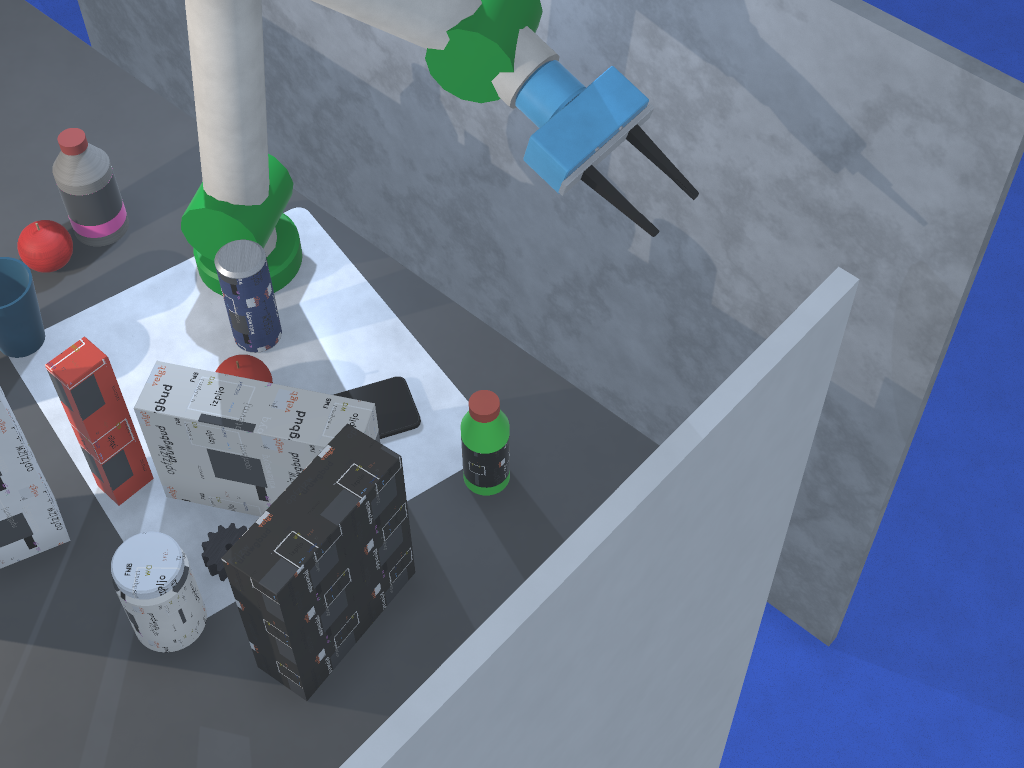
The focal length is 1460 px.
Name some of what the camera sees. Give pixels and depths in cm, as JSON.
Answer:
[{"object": "jar", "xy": [158, 591], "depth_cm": 130.5}]

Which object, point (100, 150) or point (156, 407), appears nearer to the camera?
point (156, 407)

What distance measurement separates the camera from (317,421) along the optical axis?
1361 mm

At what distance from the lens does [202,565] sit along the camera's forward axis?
1452 mm

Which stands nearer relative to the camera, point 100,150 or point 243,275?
point 243,275

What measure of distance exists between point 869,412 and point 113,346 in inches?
34.60

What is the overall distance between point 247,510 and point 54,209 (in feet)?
1.655

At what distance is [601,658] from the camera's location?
1.201 meters

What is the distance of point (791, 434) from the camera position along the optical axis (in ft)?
4.193

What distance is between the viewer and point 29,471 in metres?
1.361

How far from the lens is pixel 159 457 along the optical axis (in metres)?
1.435

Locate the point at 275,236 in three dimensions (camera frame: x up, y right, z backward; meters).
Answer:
(0.167, -0.267, -1.652)

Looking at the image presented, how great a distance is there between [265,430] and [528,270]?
0.800 meters

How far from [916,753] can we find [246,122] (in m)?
1.299

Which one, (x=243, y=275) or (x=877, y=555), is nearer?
(x=243, y=275)

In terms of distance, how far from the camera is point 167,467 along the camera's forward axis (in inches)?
56.99

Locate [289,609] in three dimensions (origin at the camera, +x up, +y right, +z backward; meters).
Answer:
(-0.190, -0.187, -1.232)

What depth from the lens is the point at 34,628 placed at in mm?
1413
